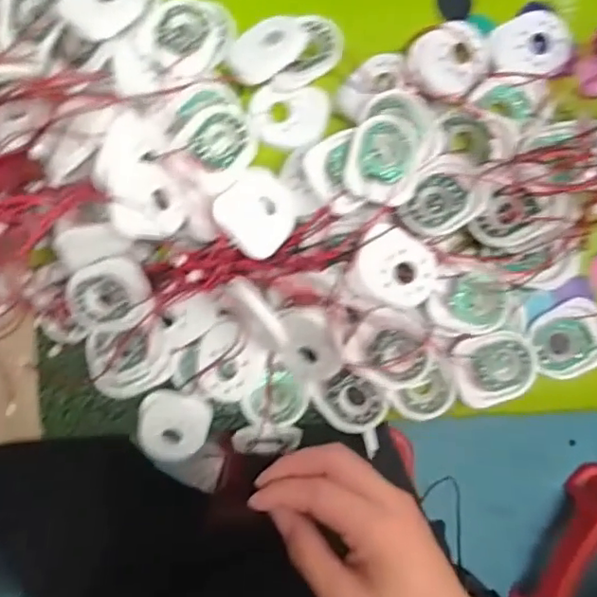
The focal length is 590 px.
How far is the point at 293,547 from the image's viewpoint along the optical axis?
36.4cm

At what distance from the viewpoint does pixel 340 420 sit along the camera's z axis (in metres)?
0.424

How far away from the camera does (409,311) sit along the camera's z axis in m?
0.402

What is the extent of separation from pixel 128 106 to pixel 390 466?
0.389 meters

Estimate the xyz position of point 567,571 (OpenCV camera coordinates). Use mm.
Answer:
(472, 476, 1075)

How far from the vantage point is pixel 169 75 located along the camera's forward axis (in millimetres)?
391

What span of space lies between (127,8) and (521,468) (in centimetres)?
140.0

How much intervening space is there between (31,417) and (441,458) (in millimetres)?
1327

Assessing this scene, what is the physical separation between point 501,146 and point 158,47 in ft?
0.807

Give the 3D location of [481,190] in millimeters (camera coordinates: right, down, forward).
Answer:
(126, -75, 403)

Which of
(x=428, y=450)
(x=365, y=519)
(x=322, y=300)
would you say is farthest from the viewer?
(x=428, y=450)

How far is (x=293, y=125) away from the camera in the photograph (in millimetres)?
420

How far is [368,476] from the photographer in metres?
0.363

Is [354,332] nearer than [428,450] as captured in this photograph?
Yes

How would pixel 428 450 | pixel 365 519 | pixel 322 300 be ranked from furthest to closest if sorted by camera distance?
pixel 428 450 > pixel 322 300 > pixel 365 519

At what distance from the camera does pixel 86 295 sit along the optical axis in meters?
0.397

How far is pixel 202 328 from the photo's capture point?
419 mm

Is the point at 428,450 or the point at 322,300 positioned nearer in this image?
the point at 322,300

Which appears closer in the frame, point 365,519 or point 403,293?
point 365,519

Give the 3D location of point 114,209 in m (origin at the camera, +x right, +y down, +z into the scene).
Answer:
(-0.110, -0.054, 0.350)

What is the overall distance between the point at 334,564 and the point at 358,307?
0.154 metres

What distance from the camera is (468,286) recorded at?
400mm

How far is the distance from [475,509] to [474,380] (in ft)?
4.074
